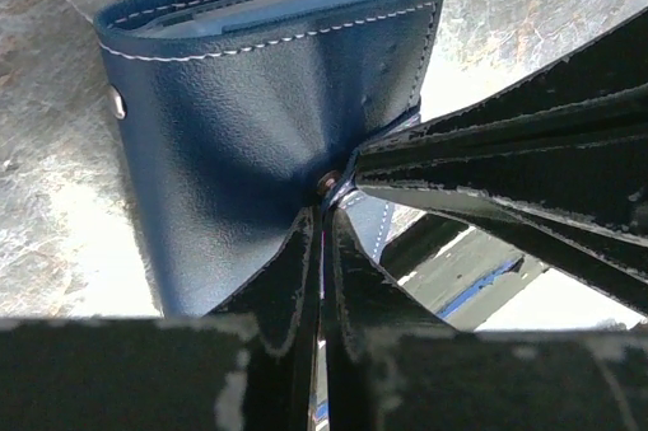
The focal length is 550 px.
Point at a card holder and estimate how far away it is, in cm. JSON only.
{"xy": [251, 101], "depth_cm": 11.4}
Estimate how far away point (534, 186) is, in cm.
9.5
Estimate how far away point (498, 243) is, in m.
0.280
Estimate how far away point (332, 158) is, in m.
0.141
